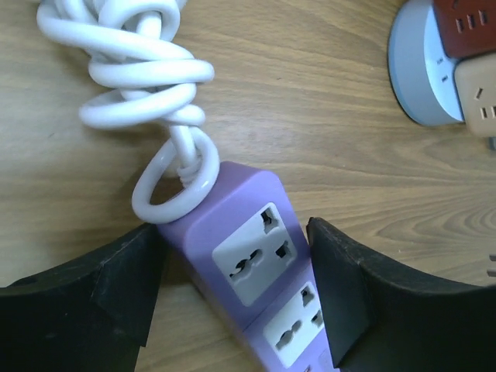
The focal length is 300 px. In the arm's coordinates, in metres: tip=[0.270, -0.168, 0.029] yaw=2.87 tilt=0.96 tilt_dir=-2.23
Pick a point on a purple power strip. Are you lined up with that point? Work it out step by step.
Purple power strip: at (243, 190)
Going straight down, the gripper lands at: (238, 223)
Offset right in the image ≈ -0.011 m
Offset up in the image ≈ 0.018 m
Image right, in the arm's axes = (cos(yaw), sin(yaw)) = (cos(2.87), sin(2.87)) = (-0.963, 0.268)
Image up, in the arm's axes = (-sin(yaw), cos(yaw)) = (-0.268, -0.963)
Move = offset right * image right + offset up * image up = -0.011 * (-0.963, 0.268) + 0.018 * (-0.268, -0.963) = (0.006, -0.020) m
New position = tip + move = (0.270, -0.168) + (0.006, -0.020) = (0.276, -0.188) m
Distance to move = sqrt(0.006^2 + (-0.020)^2) = 0.021 m
Lined up (within 0.02 m)? 0.021 >= 0.02, so no
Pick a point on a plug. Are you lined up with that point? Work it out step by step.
Plug: at (421, 67)
Going straight down, the gripper lands at: (238, 223)
Offset right in the image ≈ 0.133 m
Offset up in the image ≈ 0.097 m
Image right, in the arm's axes = (cos(yaw), sin(yaw)) = (cos(2.87), sin(2.87)) = (-0.963, 0.268)
Image up, in the arm's axes = (-sin(yaw), cos(yaw)) = (-0.268, -0.963)
Move = offset right * image right + offset up * image up = 0.133 * (-0.963, 0.268) + 0.097 * (-0.268, -0.963) = (-0.154, -0.058) m
New position = tip + move = (0.270, -0.168) + (-0.154, -0.058) = (0.116, -0.226) m
Distance to move = sqrt((-0.154)^2 + (-0.058)^2) = 0.165 m
Lined up (within 0.02 m)? 0.165 >= 0.02, so no
